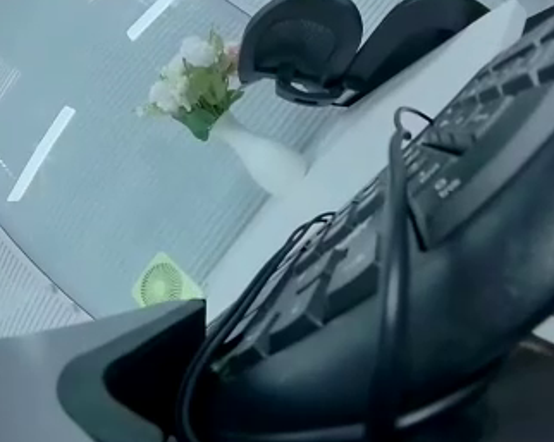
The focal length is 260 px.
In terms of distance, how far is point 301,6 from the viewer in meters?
0.270

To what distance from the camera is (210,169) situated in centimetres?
69.7

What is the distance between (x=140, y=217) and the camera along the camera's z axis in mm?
682

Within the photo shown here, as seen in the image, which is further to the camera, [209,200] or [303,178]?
[209,200]

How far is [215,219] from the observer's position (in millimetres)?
718

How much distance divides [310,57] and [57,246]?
85.0 centimetres

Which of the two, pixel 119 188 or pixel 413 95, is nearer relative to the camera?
pixel 413 95

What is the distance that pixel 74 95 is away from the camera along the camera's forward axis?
596mm

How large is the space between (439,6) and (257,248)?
431 millimetres

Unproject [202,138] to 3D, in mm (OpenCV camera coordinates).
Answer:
(-154, -166, 496)

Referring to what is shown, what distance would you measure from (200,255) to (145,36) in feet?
2.230

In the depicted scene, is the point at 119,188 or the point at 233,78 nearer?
the point at 233,78

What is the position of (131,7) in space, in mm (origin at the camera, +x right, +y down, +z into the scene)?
(-465, -655, 578)

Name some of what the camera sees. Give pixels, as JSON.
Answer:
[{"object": "keyboard", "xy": [522, 183]}]

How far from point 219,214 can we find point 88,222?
39.0 cm

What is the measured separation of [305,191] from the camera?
41.6cm

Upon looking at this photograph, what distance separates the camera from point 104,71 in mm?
601

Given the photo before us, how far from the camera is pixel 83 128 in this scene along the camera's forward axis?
618mm
